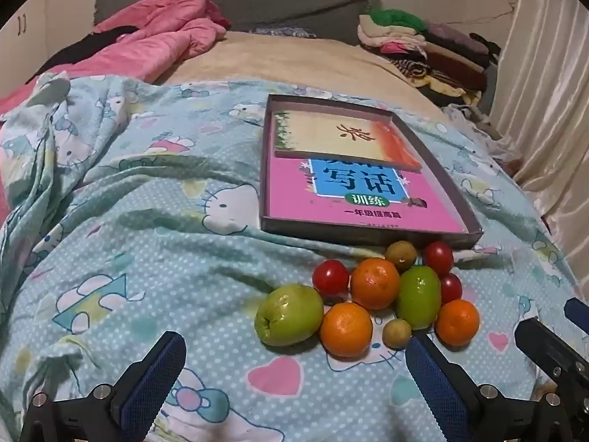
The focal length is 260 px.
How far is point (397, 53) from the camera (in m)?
1.134
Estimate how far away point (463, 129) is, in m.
1.103
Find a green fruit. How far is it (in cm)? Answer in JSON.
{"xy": [418, 303], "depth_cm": 19.1}
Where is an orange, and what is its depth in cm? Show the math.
Location: (347, 324)
Opposite edges: (341, 357), (350, 302)
Size in the image = √((350 − 341)² + (357 − 302)²) = 56 px
Physical size ≈ 3.8 cm
Distance = focal length × physical size ÷ size in the image = 260 × 3.8 ÷ 56 = 17.6 cm
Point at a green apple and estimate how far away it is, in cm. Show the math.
Location: (290, 314)
Opposite edges: (254, 326), (323, 303)
Size in the image = √((323 − 254)² + (326 − 303)²) = 73 px
Physical size ≈ 4.8 cm
Distance = focal length × physical size ÷ size in the image = 260 × 4.8 ÷ 73 = 17.1 cm
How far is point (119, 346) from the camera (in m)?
0.143
